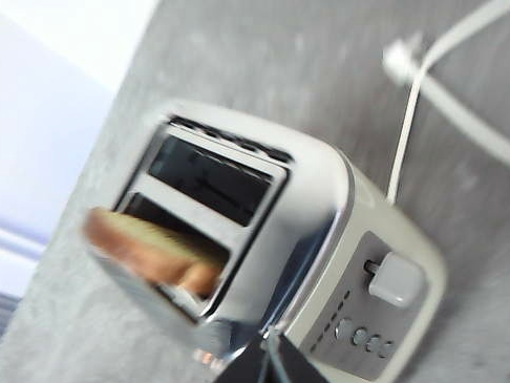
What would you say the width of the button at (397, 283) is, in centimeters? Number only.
2.6
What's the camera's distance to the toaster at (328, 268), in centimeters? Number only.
26.0
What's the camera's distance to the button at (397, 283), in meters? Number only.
0.262
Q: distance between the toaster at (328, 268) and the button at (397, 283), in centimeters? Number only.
3.9
